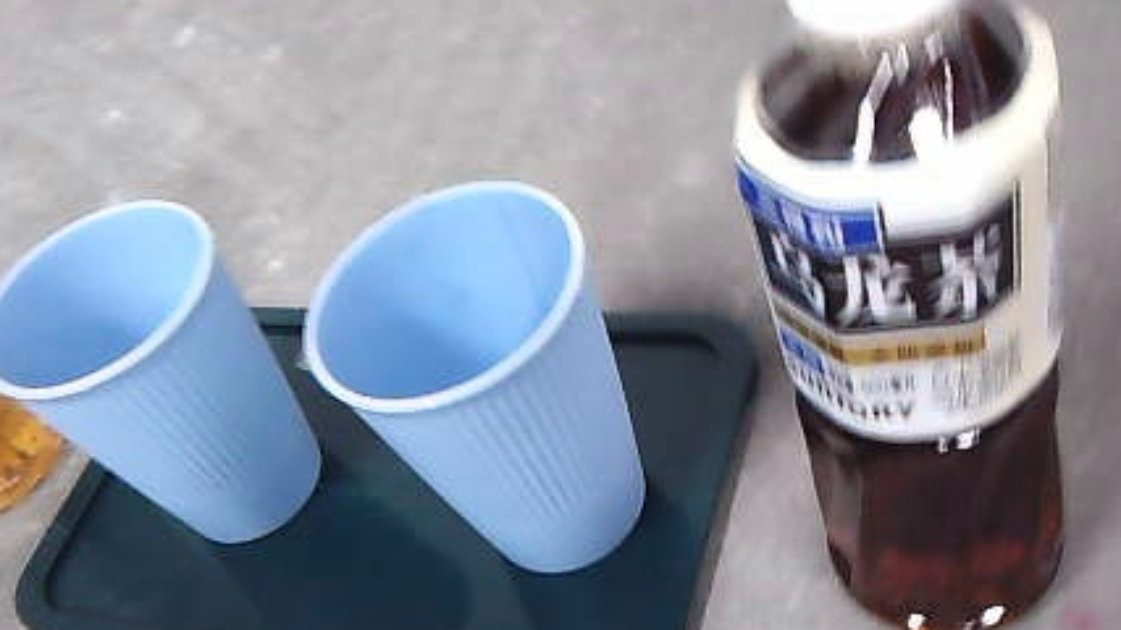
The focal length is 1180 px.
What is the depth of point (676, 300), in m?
0.44
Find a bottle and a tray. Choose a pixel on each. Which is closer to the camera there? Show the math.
Bottle: pixel (896, 127), depth ≈ 20.8 cm
Tray: pixel (376, 599), depth ≈ 40.4 cm
Depths: 20.8 < 40.4
Closer: bottle
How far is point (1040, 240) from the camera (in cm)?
22.6
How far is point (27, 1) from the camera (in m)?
0.79
